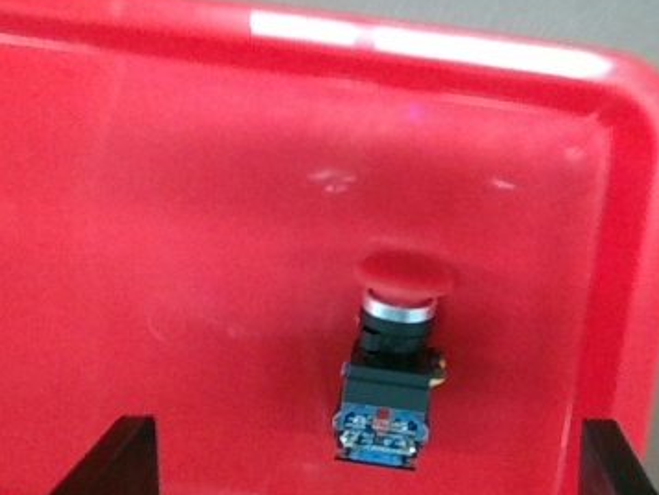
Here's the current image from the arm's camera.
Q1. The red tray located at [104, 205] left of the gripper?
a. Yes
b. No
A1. a

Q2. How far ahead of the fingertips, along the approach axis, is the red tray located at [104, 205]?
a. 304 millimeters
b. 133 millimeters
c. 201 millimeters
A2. b

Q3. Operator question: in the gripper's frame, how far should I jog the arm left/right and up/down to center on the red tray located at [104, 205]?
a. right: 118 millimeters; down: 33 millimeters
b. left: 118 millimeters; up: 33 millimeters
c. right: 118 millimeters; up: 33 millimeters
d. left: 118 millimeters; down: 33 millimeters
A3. b

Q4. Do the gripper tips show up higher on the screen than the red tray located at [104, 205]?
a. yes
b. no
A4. b

